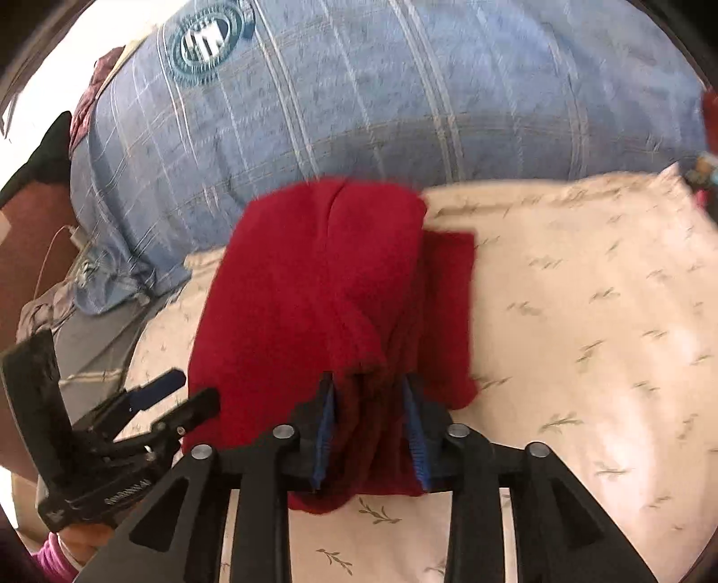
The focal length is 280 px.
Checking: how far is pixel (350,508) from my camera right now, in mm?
Approximately 126 millimetres

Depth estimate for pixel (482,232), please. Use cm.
Approximately 21.2 centimetres

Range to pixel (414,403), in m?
Approximately 0.090 metres

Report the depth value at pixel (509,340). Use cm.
Approximately 15.0 centimetres

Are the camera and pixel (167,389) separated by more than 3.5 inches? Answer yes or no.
Yes

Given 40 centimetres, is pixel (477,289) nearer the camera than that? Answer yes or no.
Yes

